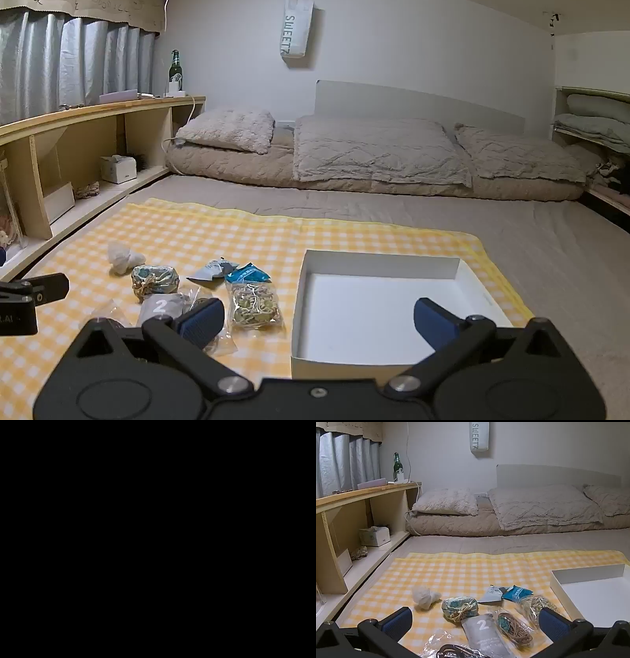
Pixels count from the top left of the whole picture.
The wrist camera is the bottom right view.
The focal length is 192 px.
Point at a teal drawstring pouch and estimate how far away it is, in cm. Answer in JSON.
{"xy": [460, 608], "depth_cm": 43.2}
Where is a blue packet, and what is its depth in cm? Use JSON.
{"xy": [517, 593], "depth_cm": 52.7}
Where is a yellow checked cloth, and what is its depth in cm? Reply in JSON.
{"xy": [450, 572], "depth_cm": 68.4}
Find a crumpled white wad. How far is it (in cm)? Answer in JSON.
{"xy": [424, 597], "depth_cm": 46.5}
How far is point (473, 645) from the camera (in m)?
0.353
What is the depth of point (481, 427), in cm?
107.2
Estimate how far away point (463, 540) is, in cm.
101.8
